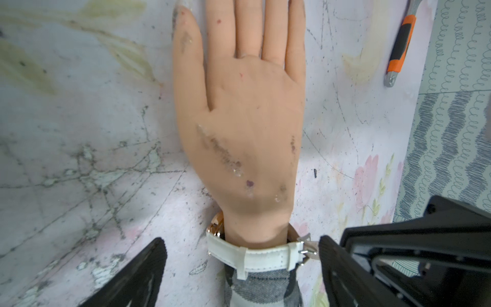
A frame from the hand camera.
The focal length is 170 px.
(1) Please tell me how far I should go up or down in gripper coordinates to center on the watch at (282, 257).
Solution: down by 25 mm
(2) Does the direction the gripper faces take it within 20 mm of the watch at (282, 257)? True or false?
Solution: false
